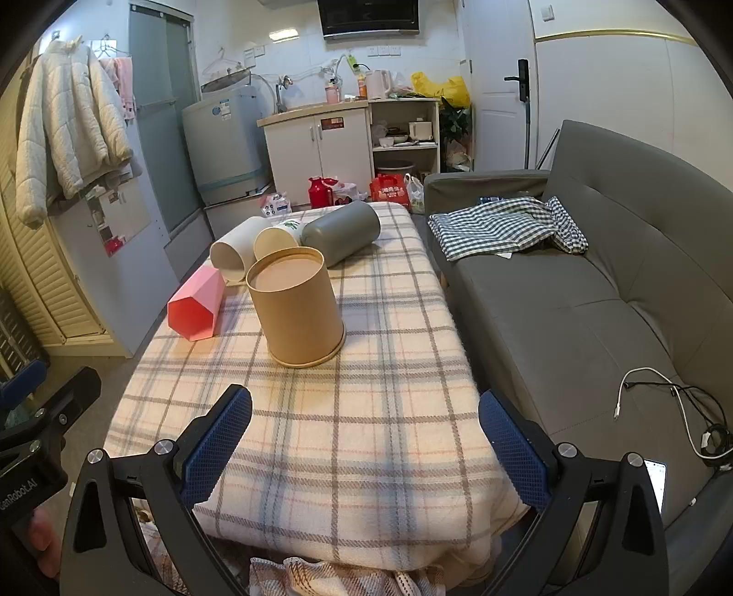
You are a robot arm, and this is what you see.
how far away is pixel [510, 243] from the camera in this shot

0.76 m

So is pixel [385, 96] further from the camera than 0.7 m, would you say? Return a boolean.

True

Can you tell how far pixel [445, 168] is from the camera?

1.94 m

